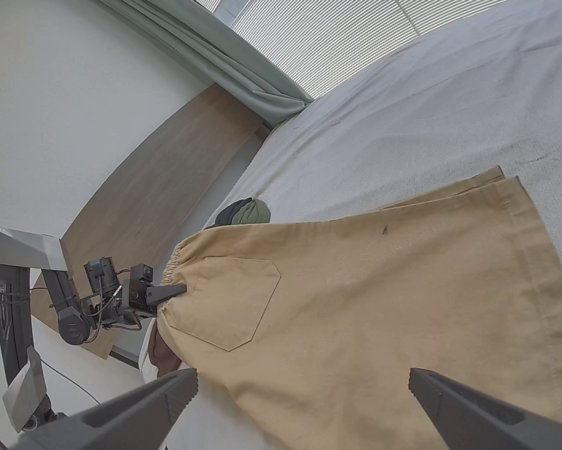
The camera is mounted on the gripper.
Say the depth of pixel 334,81. Use cm. Roughly is fine.
Roughly 114 centimeters.
Say the depth of pixel 466,89. Use cm. Roughly is fine.
Roughly 28 centimeters.
Say the depth of pixel 321,106. Use cm. Roughly is fine.
Roughly 95 centimeters.
Say the depth of pixel 374,177. Use cm. Roughly is fine.
Roughly 31 centimeters.
